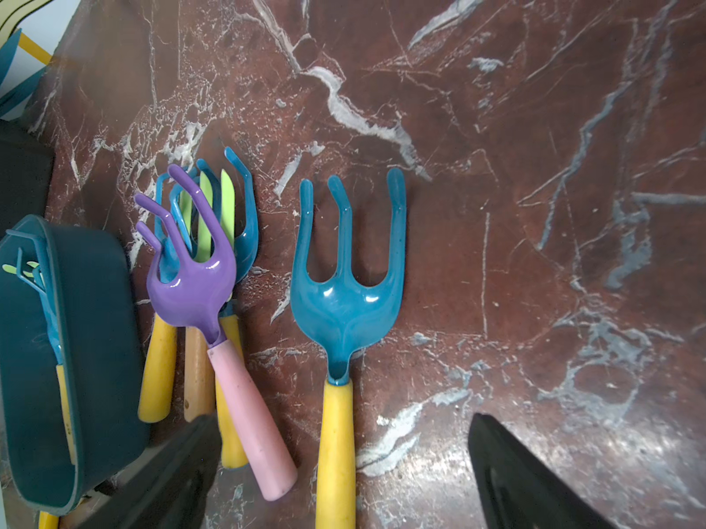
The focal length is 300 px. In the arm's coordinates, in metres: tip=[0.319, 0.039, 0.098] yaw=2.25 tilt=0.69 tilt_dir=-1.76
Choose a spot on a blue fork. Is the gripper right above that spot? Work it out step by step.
Blue fork: at (345, 311)
Spot straight below the gripper: (415, 359)
Gap right in the image ≈ -0.038 m
Gap up in the image ≈ 0.025 m
Image right, in the arm's axes = (cos(yaw), sin(yaw)) = (cos(2.25), sin(2.25)) = (-0.628, 0.778)
Image up, in the arm's axes = (-sin(yaw), cos(yaw)) = (-0.778, -0.628)
Move = gap right × image right + gap up × image up = -0.038 × (-0.628, 0.778) + 0.025 × (-0.778, -0.628) = (0.004, -0.045) m
Goal = tip + move = (0.319, 0.039) + (0.004, -0.045) = (0.323, -0.006) m
Length of the move = √(0.004² + (-0.045)²) = 0.045 m
Lined up (within 0.02 m)? 0.045 ≥ 0.02, so no
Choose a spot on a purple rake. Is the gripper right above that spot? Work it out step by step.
Purple rake: at (192, 283)
Spot straight below the gripper: (415, 359)
Gap right in the image ≈ -0.146 m
Gap up in the image ≈ 0.038 m
Image right, in the arm's axes = (cos(yaw), sin(yaw)) = (cos(2.25), sin(2.25)) = (-0.628, 0.778)
Image up, in the arm's axes = (-sin(yaw), cos(yaw)) = (-0.778, -0.628)
Move = gap right × image right + gap up × image up = -0.146 × (-0.628, 0.778) + 0.038 × (-0.778, -0.628) = (0.062, -0.137) m
Goal = tip + move = (0.319, 0.039) + (0.062, -0.137) = (0.381, -0.098) m
Length of the move = √(0.062² + (-0.137)²) = 0.150 m
Lined up (within 0.02 m)? 0.150 ≥ 0.02, so no
